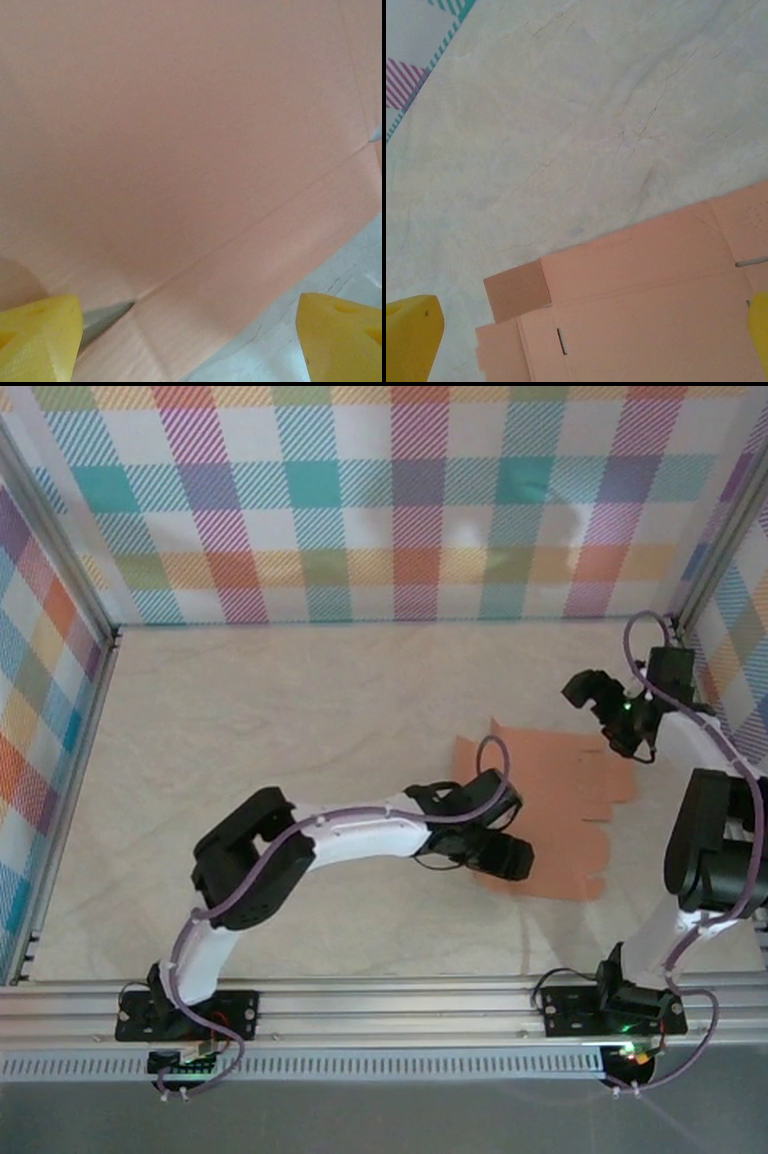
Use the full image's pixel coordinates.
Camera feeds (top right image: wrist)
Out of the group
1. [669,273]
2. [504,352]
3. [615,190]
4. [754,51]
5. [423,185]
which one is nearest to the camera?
[754,51]

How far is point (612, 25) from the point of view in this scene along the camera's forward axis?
0.21m

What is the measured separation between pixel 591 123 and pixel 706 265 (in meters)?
0.12

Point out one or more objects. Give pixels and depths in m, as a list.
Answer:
- marbled worktop (617, 102): 0.209 m
- paper box (656, 286): 0.192 m

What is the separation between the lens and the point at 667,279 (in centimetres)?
18.7

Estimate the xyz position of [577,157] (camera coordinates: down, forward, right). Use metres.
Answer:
(-0.024, 0.232, 0.001)

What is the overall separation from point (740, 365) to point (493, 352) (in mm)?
227

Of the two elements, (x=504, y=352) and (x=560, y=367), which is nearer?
(x=560, y=367)

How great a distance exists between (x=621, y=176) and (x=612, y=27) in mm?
101

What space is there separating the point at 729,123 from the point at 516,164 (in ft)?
0.57

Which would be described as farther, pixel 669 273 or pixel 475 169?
pixel 475 169

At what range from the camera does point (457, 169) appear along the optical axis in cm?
34.0

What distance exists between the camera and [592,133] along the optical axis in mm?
223

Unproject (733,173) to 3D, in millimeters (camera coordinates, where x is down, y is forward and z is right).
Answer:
(-10, 163, 83)

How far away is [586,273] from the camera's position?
8.94 inches

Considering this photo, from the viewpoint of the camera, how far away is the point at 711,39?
0.554 ft

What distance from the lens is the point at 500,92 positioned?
29.0cm

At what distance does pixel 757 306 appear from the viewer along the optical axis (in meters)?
0.09
